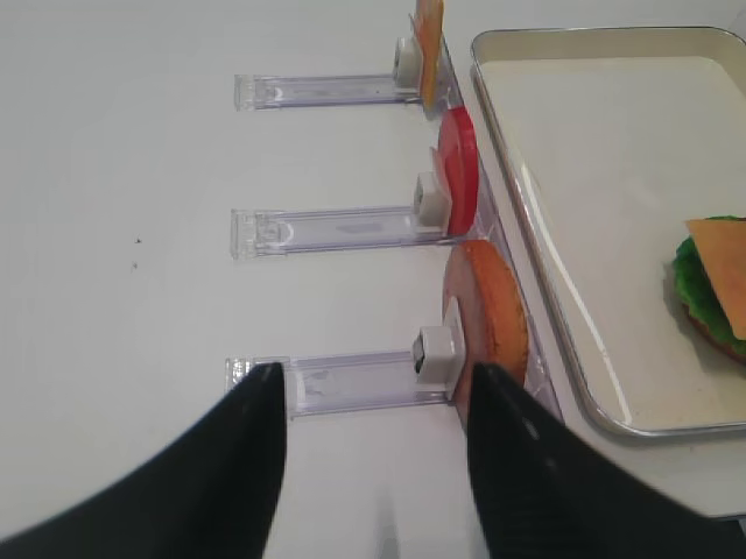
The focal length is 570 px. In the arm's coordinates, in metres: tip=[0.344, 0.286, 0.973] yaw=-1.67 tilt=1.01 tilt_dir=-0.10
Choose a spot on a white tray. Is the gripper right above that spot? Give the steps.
White tray: pixel (618, 122)
Where the gripper would land: (373, 554)
Error right in the image ≈ 0.204 m
Error up in the image ≈ 0.319 m
Image right, in the arm's axes = (cos(yaw), sin(yaw)) = (cos(-1.67), sin(-1.67)) = (-0.099, -0.995)
Image up, in the arm's axes = (-sin(yaw), cos(yaw)) = (0.995, -0.099)
Move = error right * image right + error up * image up = 0.204 * (-0.099, -0.995) + 0.319 * (0.995, -0.099) = (0.297, -0.235) m
Target = tip + move = (0.344, 0.286) + (0.297, -0.235) = (0.641, 0.051) m
Length of the move = sqrt(0.297^2 + (-0.235)^2) = 0.379 m
Lined up (within 0.02 m)? 0.379 >= 0.02, so no
